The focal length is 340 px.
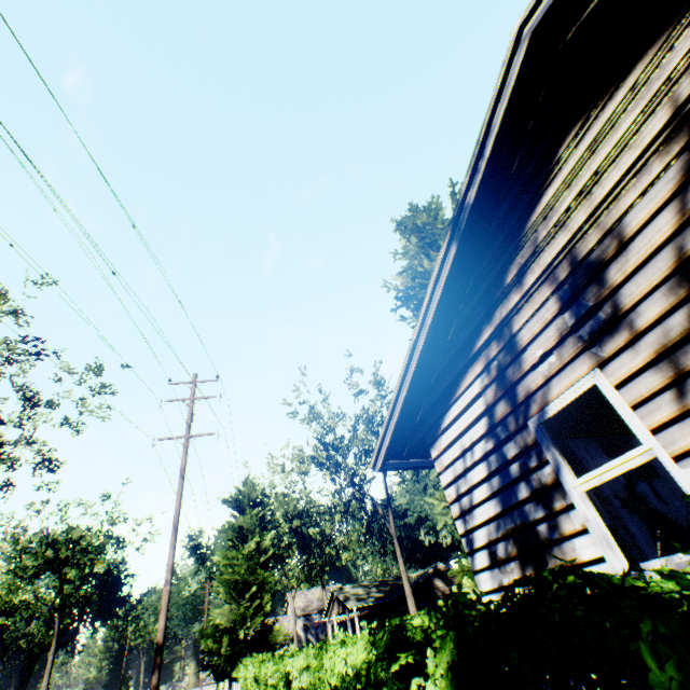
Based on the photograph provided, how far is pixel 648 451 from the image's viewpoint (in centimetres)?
293

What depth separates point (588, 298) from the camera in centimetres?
346

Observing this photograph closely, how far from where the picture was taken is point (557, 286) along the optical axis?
3789mm

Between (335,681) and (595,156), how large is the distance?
8.33m

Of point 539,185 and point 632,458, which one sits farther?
point 539,185

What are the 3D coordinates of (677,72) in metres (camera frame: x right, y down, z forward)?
(2.76, -2.26, 2.86)

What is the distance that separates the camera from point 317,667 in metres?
6.81

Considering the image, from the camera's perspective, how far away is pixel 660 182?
9.61 ft

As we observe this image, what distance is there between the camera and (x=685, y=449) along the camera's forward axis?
8.75 ft

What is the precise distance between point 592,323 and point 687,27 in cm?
248

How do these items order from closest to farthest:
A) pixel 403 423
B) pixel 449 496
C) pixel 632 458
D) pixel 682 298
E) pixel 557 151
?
pixel 682 298
pixel 632 458
pixel 557 151
pixel 449 496
pixel 403 423

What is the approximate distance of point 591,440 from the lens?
22.7ft

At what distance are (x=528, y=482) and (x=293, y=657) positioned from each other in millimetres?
9041

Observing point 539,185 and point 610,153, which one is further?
point 539,185

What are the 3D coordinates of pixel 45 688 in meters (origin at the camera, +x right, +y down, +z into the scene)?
(-32.03, 36.76, 36.94)

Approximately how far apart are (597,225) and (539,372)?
1609 millimetres

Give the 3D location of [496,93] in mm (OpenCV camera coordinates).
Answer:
(1761, -2927, 4012)

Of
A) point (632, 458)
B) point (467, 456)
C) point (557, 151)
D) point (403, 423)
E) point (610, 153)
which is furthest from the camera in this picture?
point (403, 423)

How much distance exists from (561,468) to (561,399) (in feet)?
2.36

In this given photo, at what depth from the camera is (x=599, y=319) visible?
3.34 metres

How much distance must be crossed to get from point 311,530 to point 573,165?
178ft

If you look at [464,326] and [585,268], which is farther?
[464,326]

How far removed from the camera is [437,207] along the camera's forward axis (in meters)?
17.1
